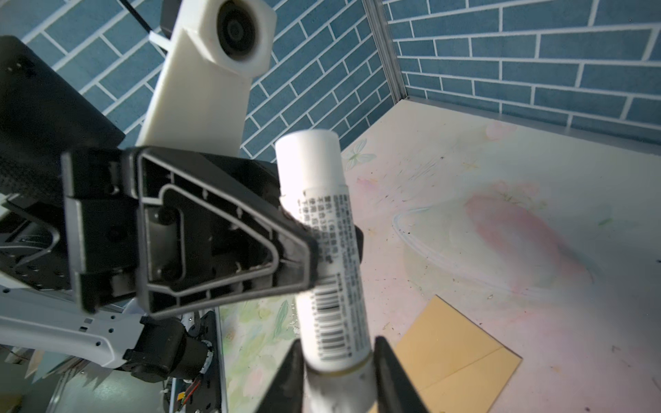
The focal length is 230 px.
larger camera distance pixel <341, 24> or pixel <474, 342>	pixel <341, 24>
range to pixel <258, 278>	82 millimetres
pixel <474, 342> to pixel <258, 278> dist	311 millimetres
pixel <85, 233> camera distance	88 millimetres
pixel <162, 218> observed depth	91 millimetres
viewer distance to pixel <390, 284>	382 millimetres
pixel <390, 284> distance from pixel <400, 281>	18 millimetres
